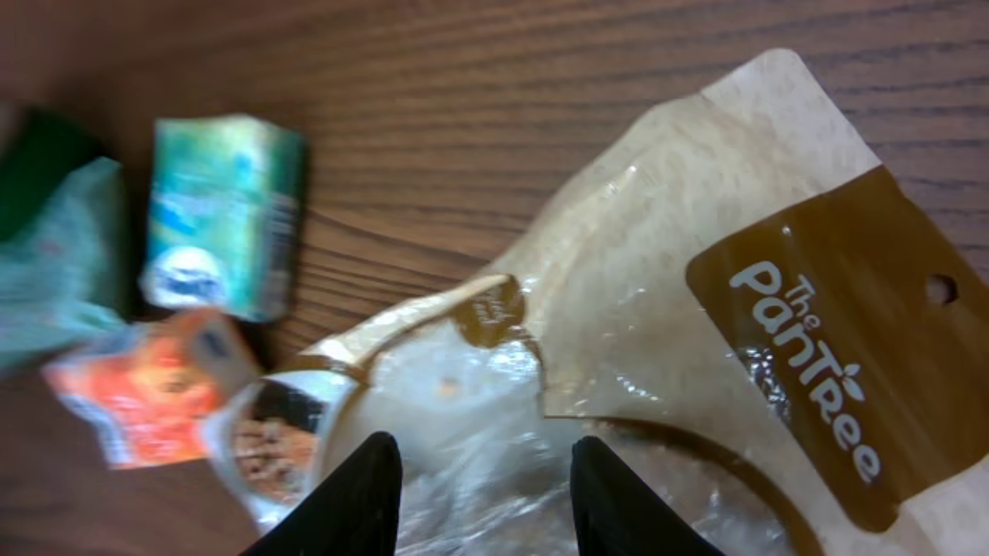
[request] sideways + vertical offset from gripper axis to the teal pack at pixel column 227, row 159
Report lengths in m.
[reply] 0.098 meters to the left, then 0.033 meters up
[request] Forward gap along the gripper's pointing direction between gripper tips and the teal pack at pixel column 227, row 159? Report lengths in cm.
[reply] 11.4 centimeters
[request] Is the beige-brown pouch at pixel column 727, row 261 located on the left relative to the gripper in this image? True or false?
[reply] false
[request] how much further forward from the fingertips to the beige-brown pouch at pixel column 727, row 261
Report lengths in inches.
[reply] 1.6 inches
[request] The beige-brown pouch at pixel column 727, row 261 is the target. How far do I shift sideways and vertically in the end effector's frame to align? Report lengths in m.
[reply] 0.058 meters to the right, then 0.024 meters up
